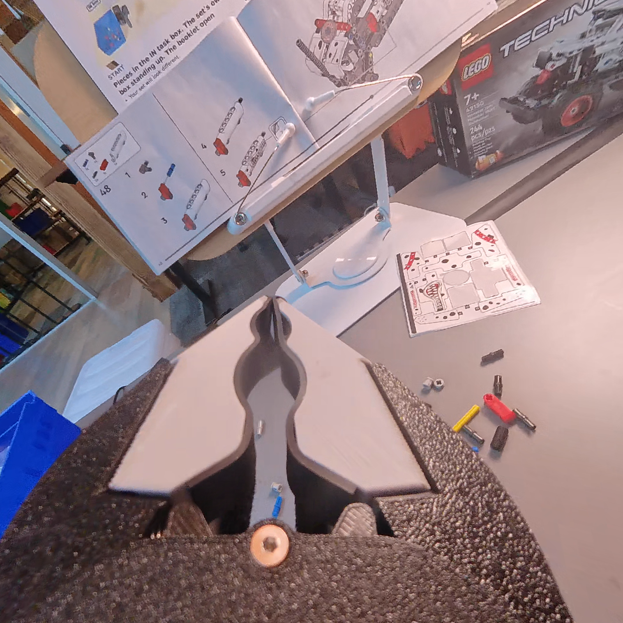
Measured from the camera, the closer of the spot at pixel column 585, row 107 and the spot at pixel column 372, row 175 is the spot at pixel column 585, row 107.
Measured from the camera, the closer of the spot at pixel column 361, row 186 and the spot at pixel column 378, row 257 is the spot at pixel column 378, row 257.
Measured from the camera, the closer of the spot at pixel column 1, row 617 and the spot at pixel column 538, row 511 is the spot at pixel column 1, row 617.
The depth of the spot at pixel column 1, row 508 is 30 centimeters.
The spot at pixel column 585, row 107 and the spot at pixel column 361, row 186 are 184 centimeters apart.
